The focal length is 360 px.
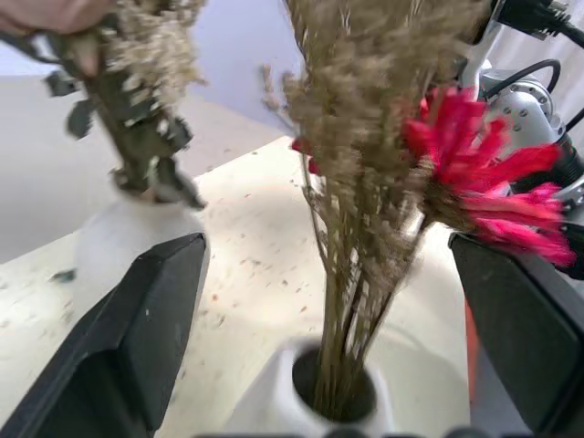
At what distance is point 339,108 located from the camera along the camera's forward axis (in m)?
0.079

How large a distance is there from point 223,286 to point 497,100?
28.5 centimetres

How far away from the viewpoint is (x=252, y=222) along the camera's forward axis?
445 millimetres

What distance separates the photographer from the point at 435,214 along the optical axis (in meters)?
0.088

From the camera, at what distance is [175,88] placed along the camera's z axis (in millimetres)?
144

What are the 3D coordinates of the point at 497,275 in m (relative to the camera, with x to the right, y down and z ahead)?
(0.045, 0.012, 0.078)

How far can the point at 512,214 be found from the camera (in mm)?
82

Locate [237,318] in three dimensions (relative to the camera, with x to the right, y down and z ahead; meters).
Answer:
(-0.047, 0.084, 0.310)

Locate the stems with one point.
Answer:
(342,302)

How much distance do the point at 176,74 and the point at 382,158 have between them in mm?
98

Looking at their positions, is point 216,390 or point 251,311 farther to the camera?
point 251,311

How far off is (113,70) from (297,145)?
0.095 m

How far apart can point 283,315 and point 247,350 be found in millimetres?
55

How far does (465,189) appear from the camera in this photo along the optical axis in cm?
8.4

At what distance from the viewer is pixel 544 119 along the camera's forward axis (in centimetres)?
28.3

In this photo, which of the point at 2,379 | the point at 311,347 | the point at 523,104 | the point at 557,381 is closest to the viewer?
the point at 557,381

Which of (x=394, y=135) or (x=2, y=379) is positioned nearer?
(x=394, y=135)

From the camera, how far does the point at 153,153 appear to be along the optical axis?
16.9 centimetres
